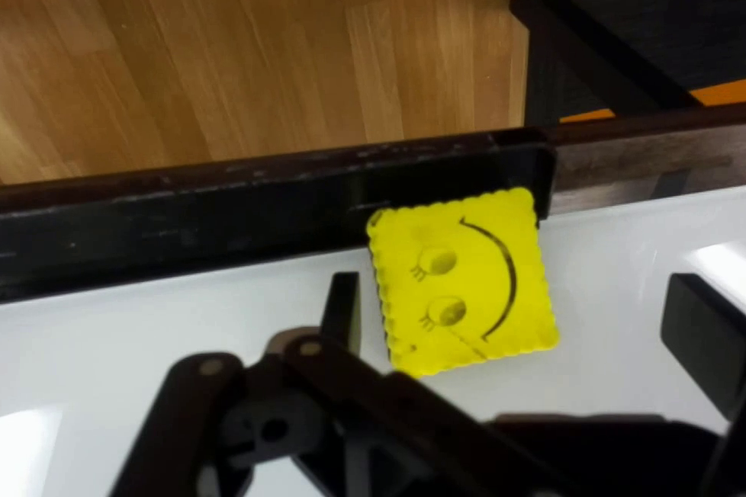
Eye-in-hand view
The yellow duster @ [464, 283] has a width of 51 mm.
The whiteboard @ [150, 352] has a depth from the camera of 179 mm.
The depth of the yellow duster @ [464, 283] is 168 mm.
